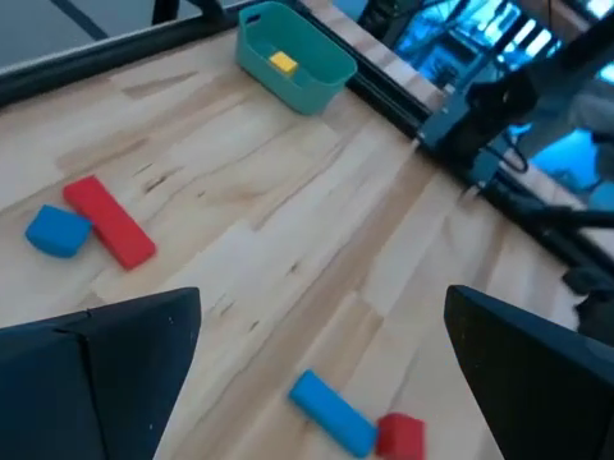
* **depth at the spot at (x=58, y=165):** 14 inches
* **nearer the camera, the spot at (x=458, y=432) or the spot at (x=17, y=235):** the spot at (x=17, y=235)
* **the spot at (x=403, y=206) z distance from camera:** 21 inches
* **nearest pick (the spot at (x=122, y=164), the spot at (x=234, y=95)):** the spot at (x=122, y=164)
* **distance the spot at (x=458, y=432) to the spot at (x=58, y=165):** 17 inches
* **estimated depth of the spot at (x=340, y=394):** 14 inches
